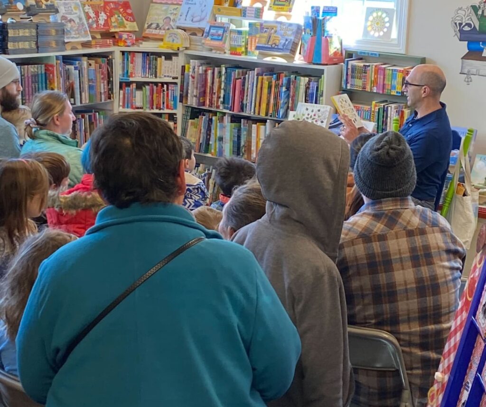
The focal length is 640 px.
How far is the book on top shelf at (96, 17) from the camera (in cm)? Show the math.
Edges: (92, 0), (98, 31)
Real size: about 26.4 cm
Size in pixels = sqrt((98 - 92)^2 + (31 - 0)^2) = 32 px
Depth = focal length * real size / size in pixels = 640 * 26.4 / 32 = 528.0 cm
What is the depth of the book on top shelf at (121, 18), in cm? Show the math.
Edges: (104, 0), (138, 30)
Real size: about 38.4 cm
Size in pixels = sqrt((138 - 104)^2 + (30 - 0)^2) = 45 px
Depth = focal length * real size / size in pixels = 640 * 38.4 / 45 = 546.1 cm
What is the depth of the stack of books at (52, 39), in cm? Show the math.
Edges: (51, 22), (51, 52)
Real size: about 22.0 cm
Size in pixels = 52 - 22 = 30 px
Depth = focal length * real size / size in pixels = 640 * 22.0 / 30 = 469.3 cm
